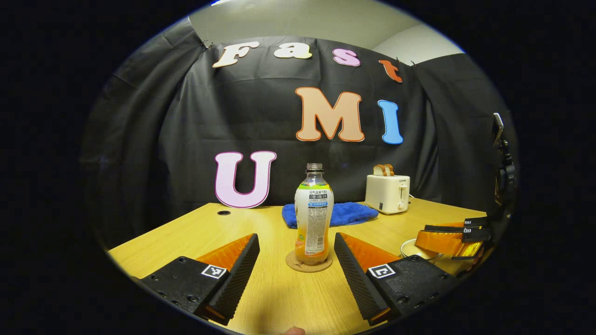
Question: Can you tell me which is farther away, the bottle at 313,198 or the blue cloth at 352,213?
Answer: blue cloth

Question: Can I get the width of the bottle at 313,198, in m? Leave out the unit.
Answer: 0.052

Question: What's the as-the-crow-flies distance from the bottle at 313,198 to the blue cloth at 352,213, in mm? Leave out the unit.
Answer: 309

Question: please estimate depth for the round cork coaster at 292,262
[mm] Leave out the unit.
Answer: 227

